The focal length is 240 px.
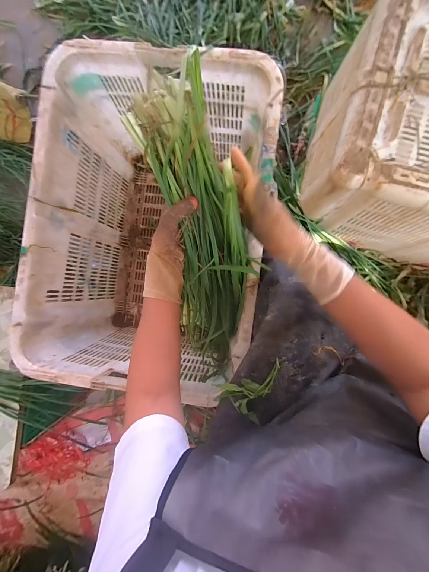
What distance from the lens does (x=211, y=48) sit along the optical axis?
453mm

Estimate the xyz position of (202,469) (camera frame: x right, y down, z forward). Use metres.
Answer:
(-0.011, 0.169, 0.222)

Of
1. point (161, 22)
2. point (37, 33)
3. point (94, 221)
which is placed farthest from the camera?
point (37, 33)

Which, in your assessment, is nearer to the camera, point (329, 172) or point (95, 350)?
point (329, 172)

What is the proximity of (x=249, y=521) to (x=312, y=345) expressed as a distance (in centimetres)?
28.8

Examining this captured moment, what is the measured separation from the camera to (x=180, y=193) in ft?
1.140

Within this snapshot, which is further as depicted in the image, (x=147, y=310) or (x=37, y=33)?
(x=37, y=33)

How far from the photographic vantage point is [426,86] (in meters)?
0.438

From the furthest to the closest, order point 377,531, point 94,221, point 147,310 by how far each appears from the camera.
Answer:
point 94,221
point 147,310
point 377,531

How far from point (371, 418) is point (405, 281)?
601mm

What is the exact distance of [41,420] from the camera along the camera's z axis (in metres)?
0.588

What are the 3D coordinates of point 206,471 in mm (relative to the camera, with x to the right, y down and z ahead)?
(-8, 169, 221)

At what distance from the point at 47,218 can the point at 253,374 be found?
51.6 centimetres

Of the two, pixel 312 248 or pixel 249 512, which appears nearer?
pixel 249 512

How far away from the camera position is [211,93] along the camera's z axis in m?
0.544

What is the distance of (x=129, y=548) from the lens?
0.193 metres

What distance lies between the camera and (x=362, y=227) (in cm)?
58.9

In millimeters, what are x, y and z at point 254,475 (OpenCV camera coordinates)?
(37, 175, 223)

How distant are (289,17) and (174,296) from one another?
1041 mm

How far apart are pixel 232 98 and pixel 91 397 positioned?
99.6 cm

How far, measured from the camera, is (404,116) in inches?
17.42

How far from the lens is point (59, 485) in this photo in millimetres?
829

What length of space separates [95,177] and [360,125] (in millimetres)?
632
